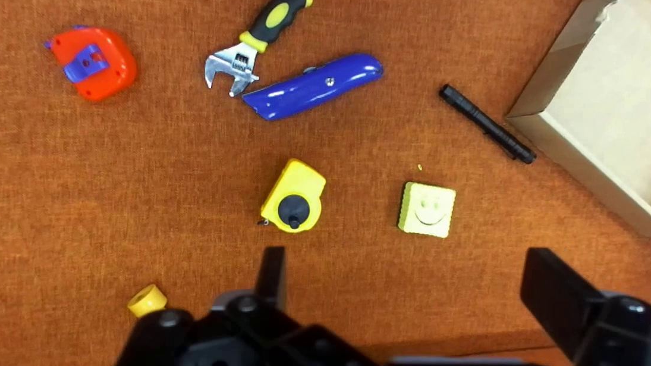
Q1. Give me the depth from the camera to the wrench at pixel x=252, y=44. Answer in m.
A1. 0.395 m.

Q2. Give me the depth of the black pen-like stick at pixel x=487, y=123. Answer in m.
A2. 0.456 m.

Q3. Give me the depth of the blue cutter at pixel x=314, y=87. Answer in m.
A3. 0.408 m.

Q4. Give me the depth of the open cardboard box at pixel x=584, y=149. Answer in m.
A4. 0.433 m.

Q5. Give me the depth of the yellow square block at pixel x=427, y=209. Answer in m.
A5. 0.446 m.

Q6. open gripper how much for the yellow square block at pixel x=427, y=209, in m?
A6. 0.054 m.

